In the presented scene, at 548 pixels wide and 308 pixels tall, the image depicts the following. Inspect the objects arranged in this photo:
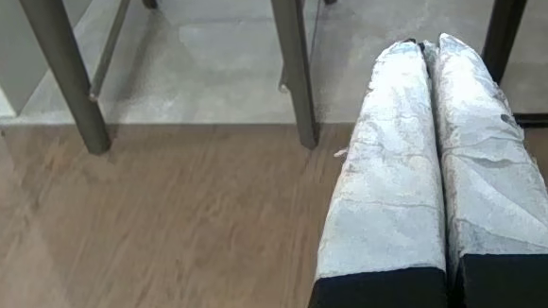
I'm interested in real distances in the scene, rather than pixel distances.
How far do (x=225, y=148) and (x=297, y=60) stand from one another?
0.231 m

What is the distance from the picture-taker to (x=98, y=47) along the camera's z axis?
4.179 ft

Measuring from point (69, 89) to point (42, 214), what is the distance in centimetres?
19.7

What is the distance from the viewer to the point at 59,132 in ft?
3.637

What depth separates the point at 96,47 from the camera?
50.17 inches

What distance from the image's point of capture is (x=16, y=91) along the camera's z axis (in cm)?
114.4

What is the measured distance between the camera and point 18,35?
1.142 m

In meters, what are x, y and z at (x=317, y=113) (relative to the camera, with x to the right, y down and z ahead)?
(0.080, -0.071, 1.057)

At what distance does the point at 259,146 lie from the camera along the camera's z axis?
40.30 inches

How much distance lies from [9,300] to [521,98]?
83.6cm

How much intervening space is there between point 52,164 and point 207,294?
14.70 inches

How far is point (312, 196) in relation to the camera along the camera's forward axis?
940 mm

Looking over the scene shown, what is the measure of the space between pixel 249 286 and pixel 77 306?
0.229 m

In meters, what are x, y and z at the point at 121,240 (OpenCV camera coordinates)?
(-0.212, 0.121, 0.940)

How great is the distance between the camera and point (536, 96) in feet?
3.292

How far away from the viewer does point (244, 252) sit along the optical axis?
89.5 cm

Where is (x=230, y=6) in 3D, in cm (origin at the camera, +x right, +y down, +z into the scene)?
(-8.9, -31.6, 130.8)

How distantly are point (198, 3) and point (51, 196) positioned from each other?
529 millimetres
